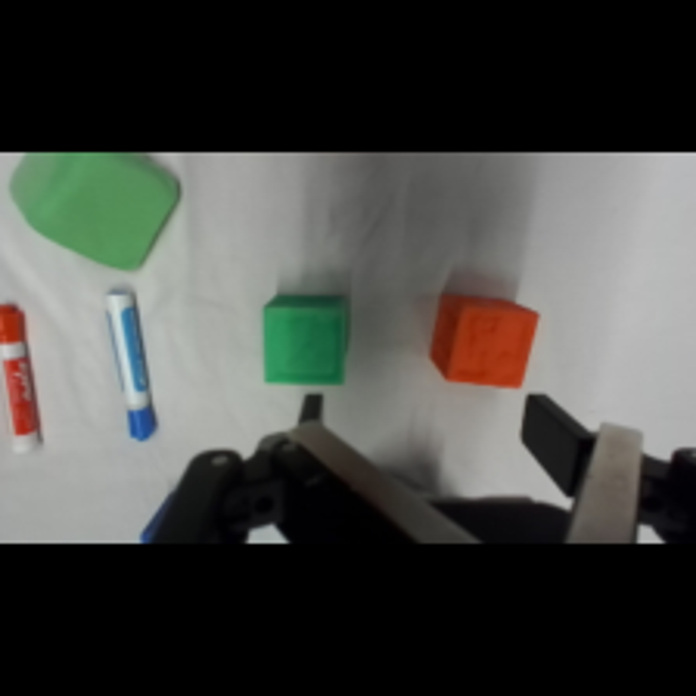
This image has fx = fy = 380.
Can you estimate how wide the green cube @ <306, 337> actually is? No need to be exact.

Looks like 0.05 m.

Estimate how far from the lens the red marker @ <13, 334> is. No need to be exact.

0.29 m or so.

